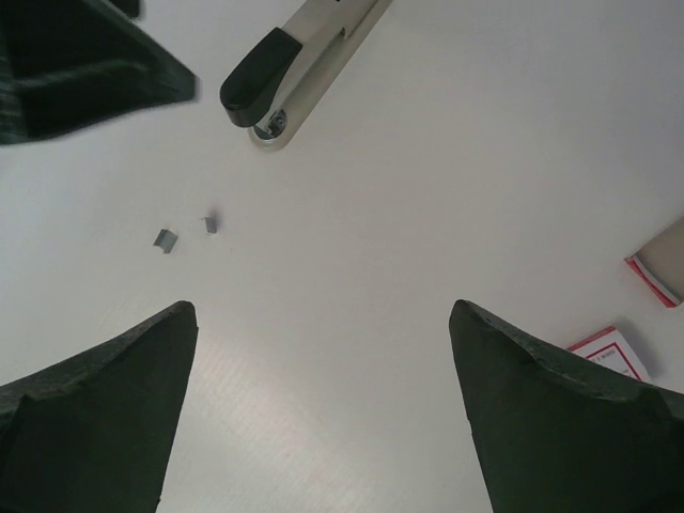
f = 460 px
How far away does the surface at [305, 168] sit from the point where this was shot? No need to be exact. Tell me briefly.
Seen from the camera, the surface at [305, 168] lies at a depth of 35 cm.
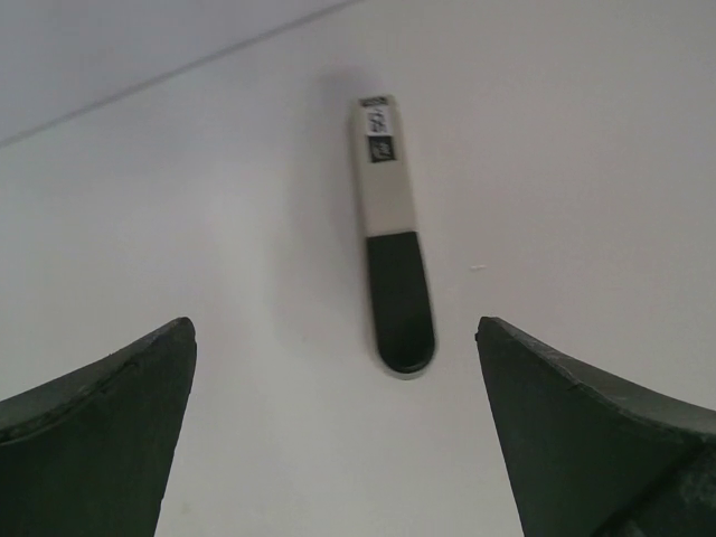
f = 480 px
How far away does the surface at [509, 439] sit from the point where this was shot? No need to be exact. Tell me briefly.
Seen from the camera, the surface at [509, 439] lies at a depth of 12 cm.
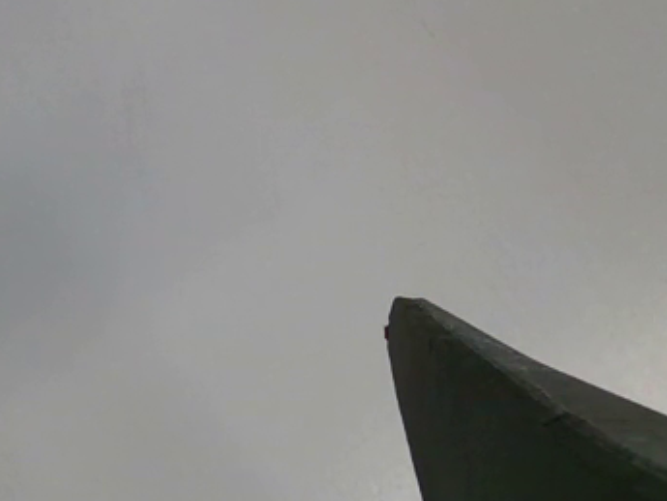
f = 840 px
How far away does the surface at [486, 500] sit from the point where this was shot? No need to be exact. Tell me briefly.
Seen from the camera, the surface at [486, 500] lies at a depth of 11 cm.
